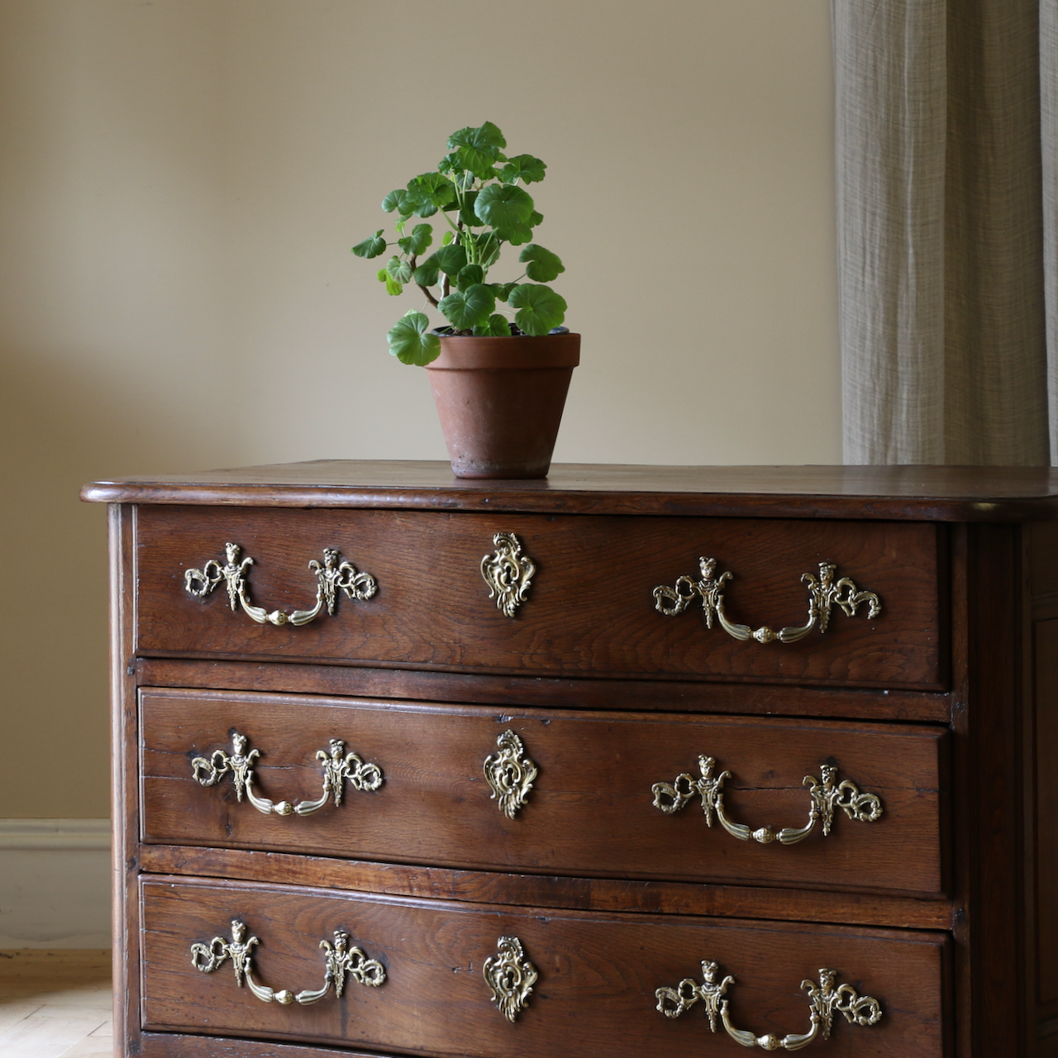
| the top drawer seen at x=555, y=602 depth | 2.10m |
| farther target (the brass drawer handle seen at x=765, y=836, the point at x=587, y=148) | The point at x=587, y=148 |
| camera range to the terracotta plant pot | 2.23m |
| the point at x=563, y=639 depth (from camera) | 2.10m |
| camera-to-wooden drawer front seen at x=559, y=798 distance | 2.10m |
